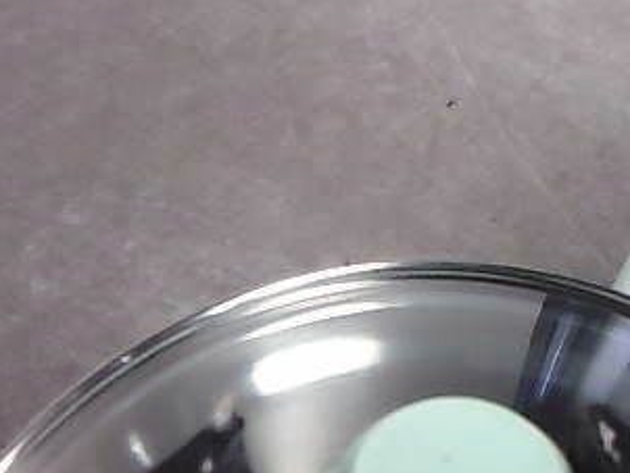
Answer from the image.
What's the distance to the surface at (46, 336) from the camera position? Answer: The estimated depth of the surface at (46, 336) from the camera is 38.4 cm.
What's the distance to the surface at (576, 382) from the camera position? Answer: The estimated depth of the surface at (576, 382) from the camera is 17.9 cm.
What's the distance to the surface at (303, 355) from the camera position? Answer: The estimated depth of the surface at (303, 355) from the camera is 18.9 cm.
